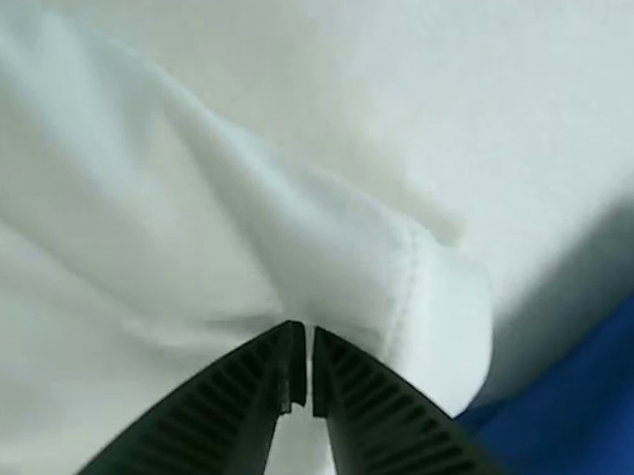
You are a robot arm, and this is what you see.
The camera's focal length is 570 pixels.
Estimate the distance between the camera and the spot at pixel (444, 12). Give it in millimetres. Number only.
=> 123
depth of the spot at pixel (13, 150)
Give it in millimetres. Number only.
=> 120
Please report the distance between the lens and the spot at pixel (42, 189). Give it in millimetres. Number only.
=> 122
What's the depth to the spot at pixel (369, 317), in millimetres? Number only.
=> 131
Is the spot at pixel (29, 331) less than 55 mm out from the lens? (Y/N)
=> N.
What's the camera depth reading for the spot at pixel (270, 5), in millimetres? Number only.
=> 120
